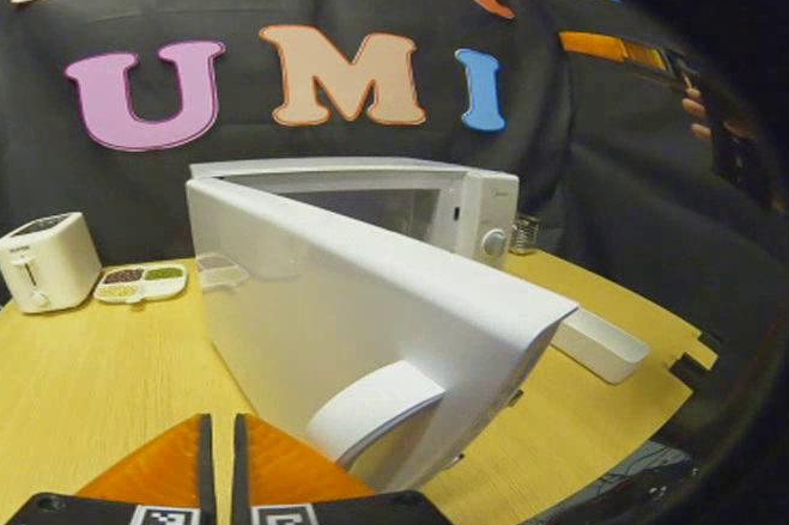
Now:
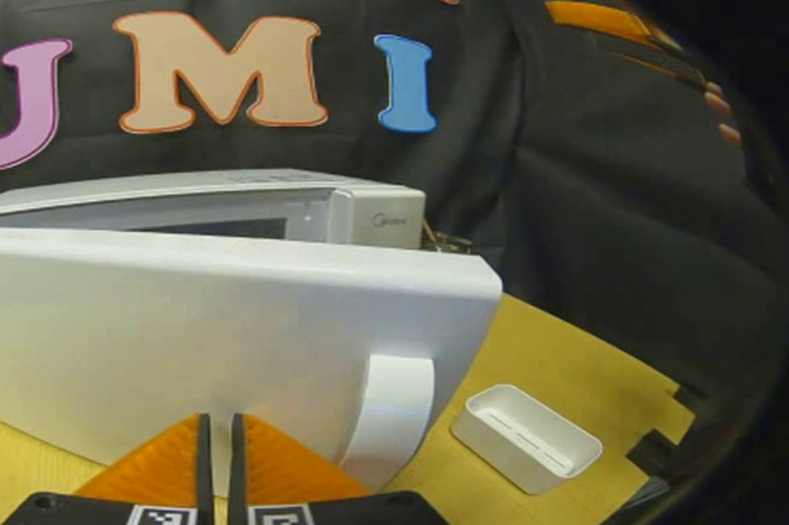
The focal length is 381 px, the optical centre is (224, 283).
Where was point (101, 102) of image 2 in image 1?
[252, 96]
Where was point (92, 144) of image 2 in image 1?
[245, 131]
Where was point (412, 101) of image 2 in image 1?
[487, 105]
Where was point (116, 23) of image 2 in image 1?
[262, 32]
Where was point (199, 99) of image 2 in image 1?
[332, 100]
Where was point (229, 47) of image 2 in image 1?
[350, 58]
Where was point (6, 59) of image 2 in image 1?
[163, 53]
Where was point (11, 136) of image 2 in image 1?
[173, 121]
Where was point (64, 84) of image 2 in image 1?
[220, 79]
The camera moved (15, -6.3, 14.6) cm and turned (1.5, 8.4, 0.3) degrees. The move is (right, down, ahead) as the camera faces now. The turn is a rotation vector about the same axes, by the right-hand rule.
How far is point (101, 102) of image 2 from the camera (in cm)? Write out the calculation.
Same point in image 1: (252, 96)
Lens distortion: too large to triangulate
Estimated depth: about 51.8 cm
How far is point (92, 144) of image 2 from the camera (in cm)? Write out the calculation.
Same point in image 1: (245, 131)
Lens distortion: too large to triangulate
Estimated depth: about 54.8 cm
